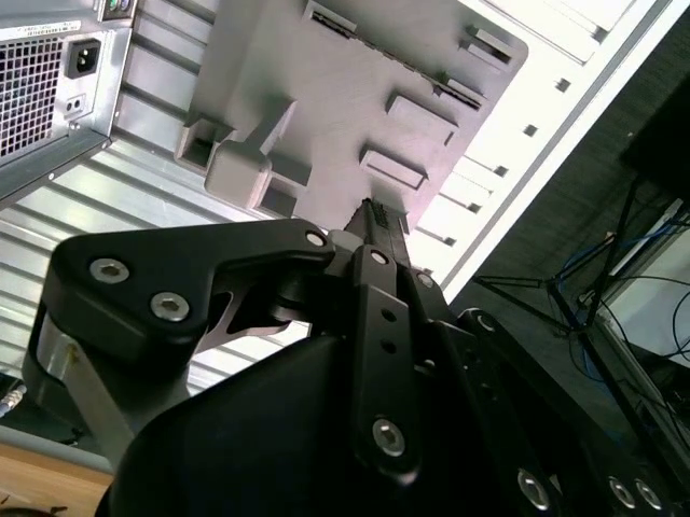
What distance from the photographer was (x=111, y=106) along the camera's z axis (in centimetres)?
34.2

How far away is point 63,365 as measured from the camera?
80 millimetres

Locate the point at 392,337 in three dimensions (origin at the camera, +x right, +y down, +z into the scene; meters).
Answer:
(0.010, 0.017, 0.090)

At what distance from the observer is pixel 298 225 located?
121 millimetres

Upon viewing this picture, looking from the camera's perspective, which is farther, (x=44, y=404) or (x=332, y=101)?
(x=332, y=101)

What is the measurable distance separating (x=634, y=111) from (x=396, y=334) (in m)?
1.32

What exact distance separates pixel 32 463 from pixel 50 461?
1.07 inches

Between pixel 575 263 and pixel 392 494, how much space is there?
1333mm

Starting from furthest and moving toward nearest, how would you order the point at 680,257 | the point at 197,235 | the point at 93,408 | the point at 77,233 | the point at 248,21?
the point at 680,257, the point at 77,233, the point at 248,21, the point at 197,235, the point at 93,408

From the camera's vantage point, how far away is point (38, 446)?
833 mm

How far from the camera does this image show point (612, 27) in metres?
0.31

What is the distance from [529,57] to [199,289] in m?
0.33

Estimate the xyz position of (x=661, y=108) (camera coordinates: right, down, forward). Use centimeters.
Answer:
(82.7, -38.3, 109.9)

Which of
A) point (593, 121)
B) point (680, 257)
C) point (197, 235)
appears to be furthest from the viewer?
point (680, 257)

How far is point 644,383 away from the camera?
3.673ft

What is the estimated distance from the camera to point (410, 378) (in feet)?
0.27

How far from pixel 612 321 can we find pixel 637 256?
0.905ft

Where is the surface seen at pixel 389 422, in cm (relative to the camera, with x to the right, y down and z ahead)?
(0.7, 2.7, 6.8)

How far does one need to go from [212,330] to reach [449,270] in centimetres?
35.4

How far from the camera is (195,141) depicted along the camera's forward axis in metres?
0.34

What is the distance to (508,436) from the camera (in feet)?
0.25

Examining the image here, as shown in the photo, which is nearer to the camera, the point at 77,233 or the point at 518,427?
the point at 518,427

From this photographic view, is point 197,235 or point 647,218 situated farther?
point 647,218
